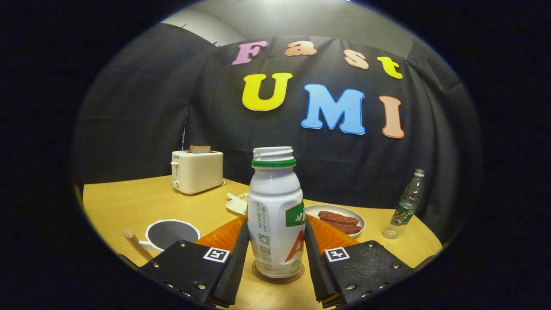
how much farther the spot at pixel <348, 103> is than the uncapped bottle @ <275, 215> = 17.2 in
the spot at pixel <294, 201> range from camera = 4.0 in
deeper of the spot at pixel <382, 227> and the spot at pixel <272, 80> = the spot at pixel <272, 80>
